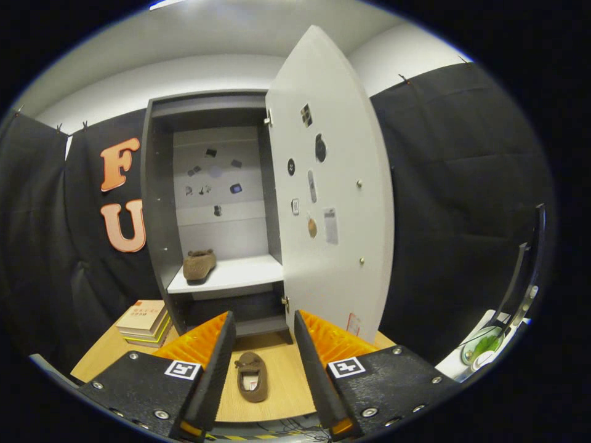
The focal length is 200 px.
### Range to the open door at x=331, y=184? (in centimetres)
26.5 cm

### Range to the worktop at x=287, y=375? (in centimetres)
40.7 cm

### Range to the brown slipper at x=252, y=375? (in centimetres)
38.2 cm

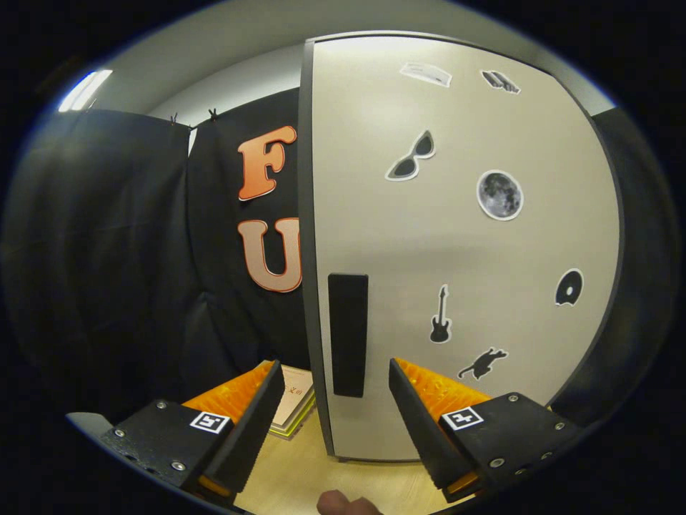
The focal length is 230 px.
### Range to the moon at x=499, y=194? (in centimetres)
14.6 cm

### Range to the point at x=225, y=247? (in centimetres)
83.9 cm

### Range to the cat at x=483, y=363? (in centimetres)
17.2 cm

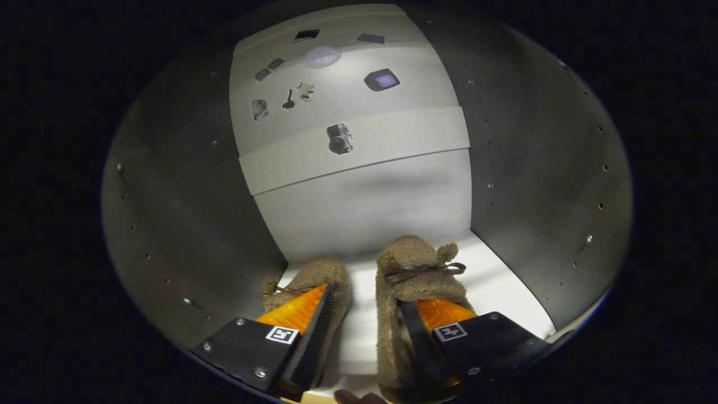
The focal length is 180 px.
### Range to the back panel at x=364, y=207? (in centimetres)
26.1 cm

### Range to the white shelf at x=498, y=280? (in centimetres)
16.6 cm

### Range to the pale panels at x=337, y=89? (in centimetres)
19.6 cm

